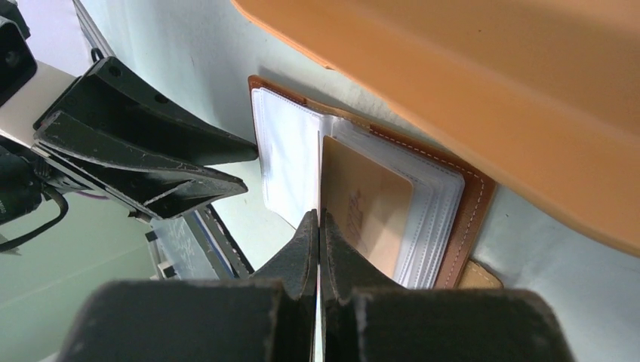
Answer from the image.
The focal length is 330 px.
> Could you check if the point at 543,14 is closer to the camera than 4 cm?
no
